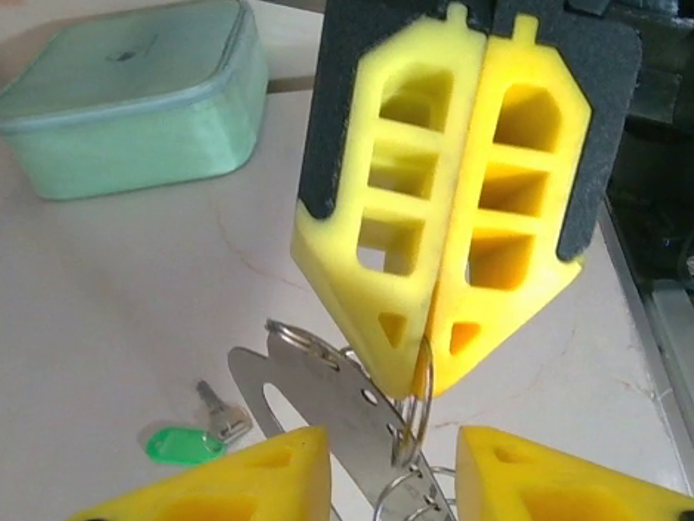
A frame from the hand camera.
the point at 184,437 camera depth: 35.0 centimeters
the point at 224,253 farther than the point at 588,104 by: 38.0 centimeters
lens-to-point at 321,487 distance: 9.0 centimeters
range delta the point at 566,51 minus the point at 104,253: -41.0 centimeters
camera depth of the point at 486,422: 32.3 centimeters
